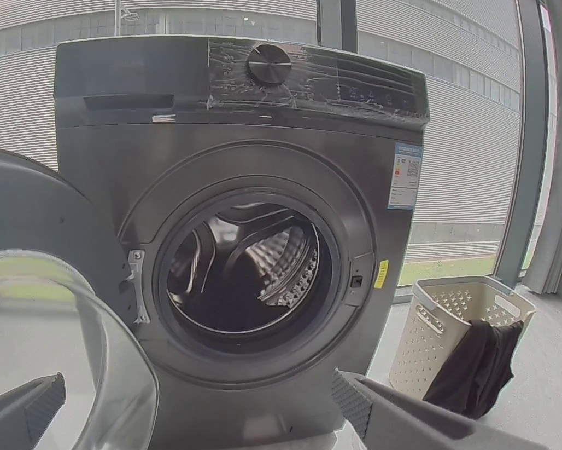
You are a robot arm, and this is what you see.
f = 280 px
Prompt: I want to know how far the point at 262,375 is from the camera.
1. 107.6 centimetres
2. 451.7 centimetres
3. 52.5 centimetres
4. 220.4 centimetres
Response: 3.

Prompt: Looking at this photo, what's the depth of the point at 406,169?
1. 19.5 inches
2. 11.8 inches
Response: 1.

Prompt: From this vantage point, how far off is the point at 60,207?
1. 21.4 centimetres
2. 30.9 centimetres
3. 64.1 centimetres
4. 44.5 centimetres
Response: 1.

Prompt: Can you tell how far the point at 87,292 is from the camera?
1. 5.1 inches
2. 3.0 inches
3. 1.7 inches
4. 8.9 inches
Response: 4.

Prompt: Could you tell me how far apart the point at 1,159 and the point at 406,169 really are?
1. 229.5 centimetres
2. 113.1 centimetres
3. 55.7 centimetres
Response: 3.

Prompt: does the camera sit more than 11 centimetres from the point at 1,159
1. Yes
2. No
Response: 1.

